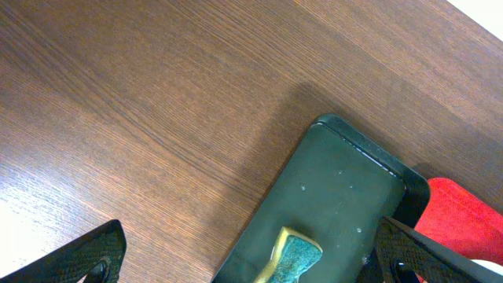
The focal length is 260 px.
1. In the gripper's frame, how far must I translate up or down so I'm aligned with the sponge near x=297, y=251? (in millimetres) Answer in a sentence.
The up/down move of the end effector in its own frame that lines it up with the sponge near x=297, y=251 is 187 mm down.
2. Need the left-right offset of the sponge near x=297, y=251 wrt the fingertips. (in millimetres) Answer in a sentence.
In the left-right direction, the sponge near x=297, y=251 is displaced from the claw by 56 mm to the right.
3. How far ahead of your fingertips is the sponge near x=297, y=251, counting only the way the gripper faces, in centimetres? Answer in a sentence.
The gripper's remaining advance to be level with the sponge near x=297, y=251 is 15.2 cm.
